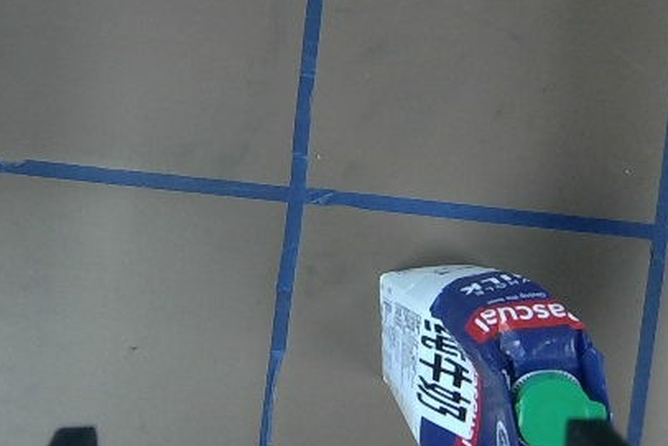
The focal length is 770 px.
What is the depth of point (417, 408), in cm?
39.6
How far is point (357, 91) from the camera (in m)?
0.493
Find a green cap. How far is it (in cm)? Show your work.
Position in the image: (550, 397)
Opposite edges: (522, 434), (579, 384)
Apparent span = sqrt((579 - 522)**2 + (434 - 384)**2) = 76 px
Physical span ~ 3.1 cm
Depth = focal length * physical span / apparent span = 770 * 3.1 / 76 = 31.4 cm
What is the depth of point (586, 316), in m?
0.501
